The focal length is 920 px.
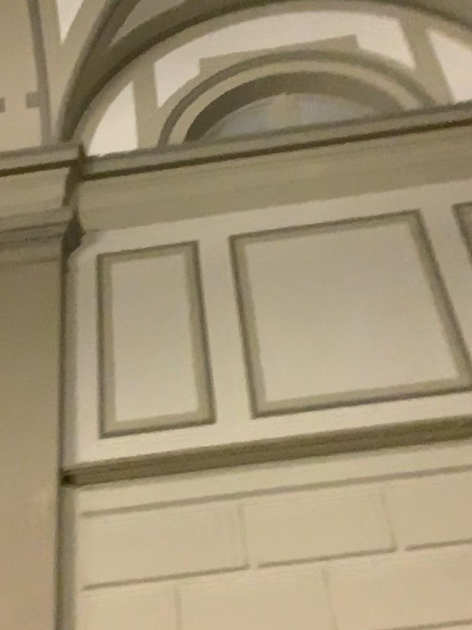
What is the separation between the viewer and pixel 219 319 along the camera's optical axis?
498 centimetres

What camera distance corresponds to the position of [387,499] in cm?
425

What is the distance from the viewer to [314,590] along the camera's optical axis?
403 centimetres

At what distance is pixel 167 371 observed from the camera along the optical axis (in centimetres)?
479

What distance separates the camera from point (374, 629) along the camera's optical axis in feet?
12.8

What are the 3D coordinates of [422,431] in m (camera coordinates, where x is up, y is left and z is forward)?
(-0.55, -0.88, 4.44)

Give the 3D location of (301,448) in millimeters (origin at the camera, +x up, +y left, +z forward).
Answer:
(-637, -310, 4436)

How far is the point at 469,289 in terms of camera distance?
4926 millimetres

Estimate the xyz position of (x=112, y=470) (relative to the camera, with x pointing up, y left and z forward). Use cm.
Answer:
(-75, 60, 445)

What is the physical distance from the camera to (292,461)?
4.41 metres

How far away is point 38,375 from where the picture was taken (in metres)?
4.70

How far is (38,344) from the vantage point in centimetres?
485
